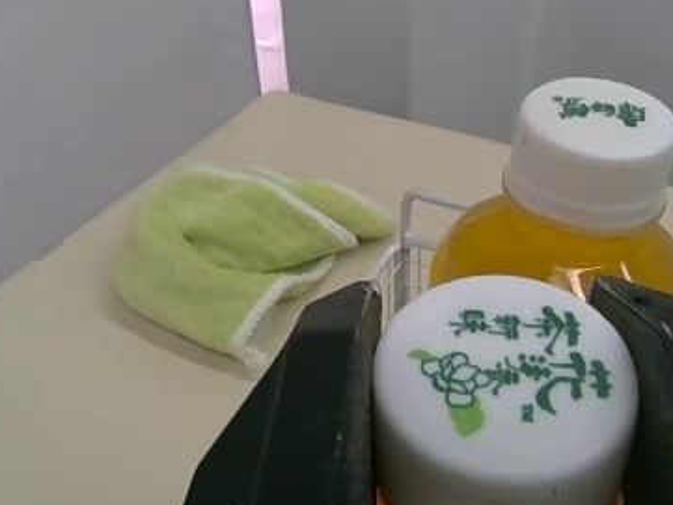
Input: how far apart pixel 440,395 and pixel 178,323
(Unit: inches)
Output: About 16.8 in.
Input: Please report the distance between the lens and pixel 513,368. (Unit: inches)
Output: About 3.1 in.
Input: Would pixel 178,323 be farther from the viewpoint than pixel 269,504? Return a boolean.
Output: True
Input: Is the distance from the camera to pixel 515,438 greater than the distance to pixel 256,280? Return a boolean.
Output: False
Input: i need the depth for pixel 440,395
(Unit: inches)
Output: About 3.0 in.
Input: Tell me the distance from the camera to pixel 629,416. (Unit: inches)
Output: About 2.9 in.
